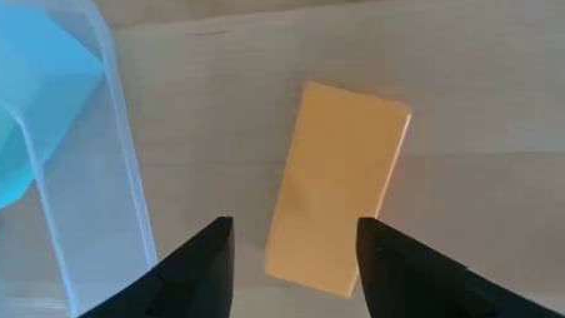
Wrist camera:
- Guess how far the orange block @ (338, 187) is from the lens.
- 12.1 centimeters
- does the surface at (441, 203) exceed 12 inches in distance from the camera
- no
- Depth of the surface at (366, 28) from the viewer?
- 11.7 centimeters
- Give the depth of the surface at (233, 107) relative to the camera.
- 13.1 centimeters
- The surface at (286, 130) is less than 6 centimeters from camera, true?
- no
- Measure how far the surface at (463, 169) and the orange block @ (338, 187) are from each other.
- 3.9 centimeters
